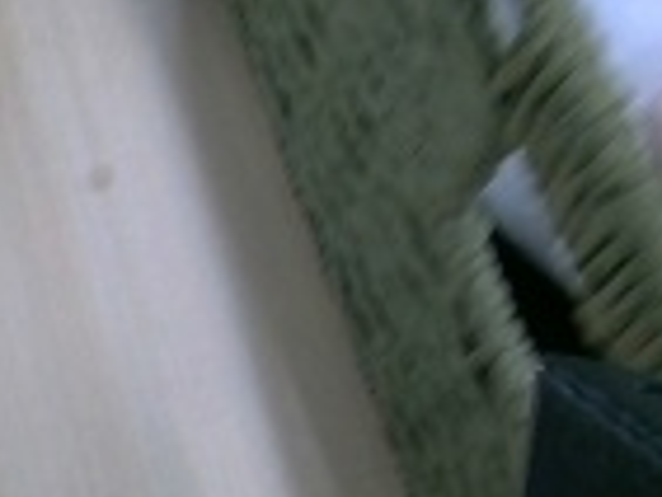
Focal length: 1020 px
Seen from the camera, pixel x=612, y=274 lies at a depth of 12.6 cm.
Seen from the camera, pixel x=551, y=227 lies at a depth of 13.5 cm.
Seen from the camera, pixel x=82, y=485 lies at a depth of 21.5 cm.
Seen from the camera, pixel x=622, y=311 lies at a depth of 12.6 cm.
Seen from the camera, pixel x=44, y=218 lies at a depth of 23.7 cm.
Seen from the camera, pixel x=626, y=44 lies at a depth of 21.7 cm.
